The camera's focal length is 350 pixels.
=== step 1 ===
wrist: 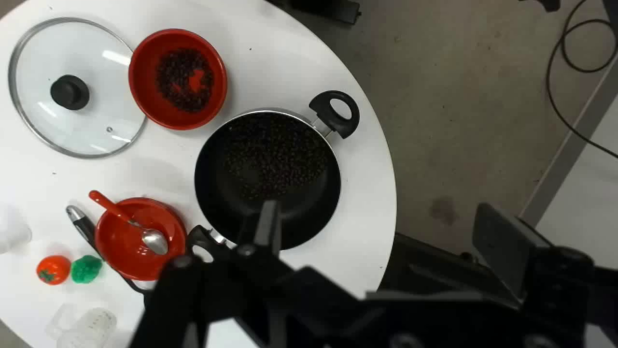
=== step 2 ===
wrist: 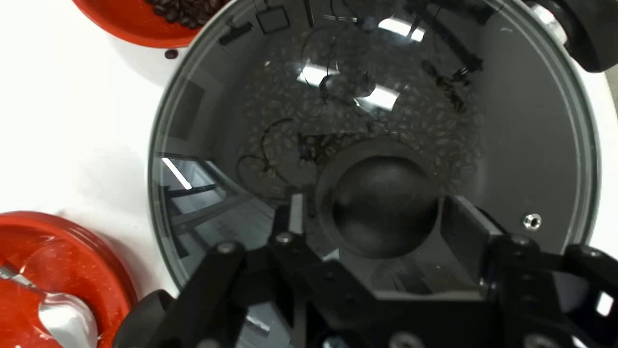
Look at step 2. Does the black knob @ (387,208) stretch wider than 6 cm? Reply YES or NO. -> NO
